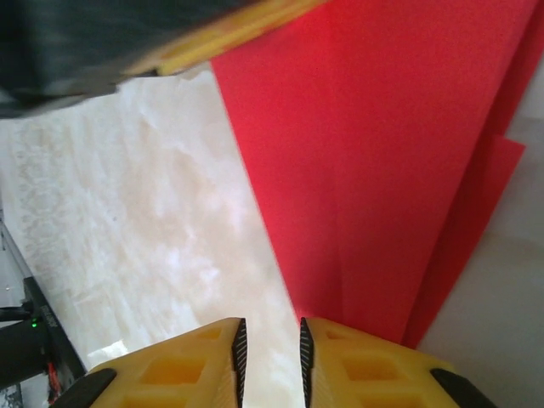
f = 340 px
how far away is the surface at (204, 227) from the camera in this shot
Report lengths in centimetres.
13.9
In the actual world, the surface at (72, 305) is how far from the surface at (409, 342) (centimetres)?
32.2
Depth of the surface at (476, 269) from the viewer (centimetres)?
7.0
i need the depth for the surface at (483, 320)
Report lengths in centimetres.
7.1
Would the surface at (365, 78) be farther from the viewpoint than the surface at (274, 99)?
no
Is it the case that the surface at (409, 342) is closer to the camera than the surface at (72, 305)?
yes
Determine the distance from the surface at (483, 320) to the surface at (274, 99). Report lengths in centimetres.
7.8
